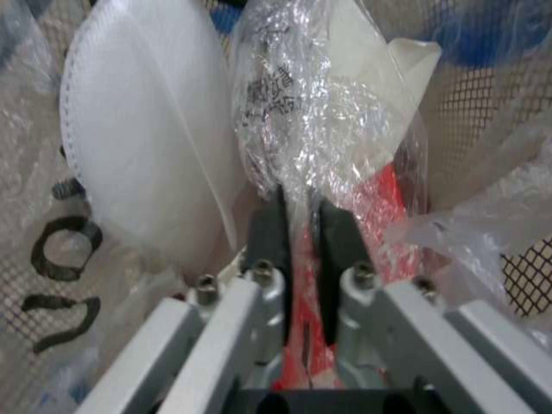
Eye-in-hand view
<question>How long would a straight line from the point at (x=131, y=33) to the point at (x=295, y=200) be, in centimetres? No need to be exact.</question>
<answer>9 cm.</answer>
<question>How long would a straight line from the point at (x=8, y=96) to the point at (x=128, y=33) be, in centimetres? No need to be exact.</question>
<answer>5 cm.</answer>
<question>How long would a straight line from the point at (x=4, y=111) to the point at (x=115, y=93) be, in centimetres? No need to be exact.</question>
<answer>4 cm.</answer>
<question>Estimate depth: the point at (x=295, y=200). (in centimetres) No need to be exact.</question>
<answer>12 cm.</answer>
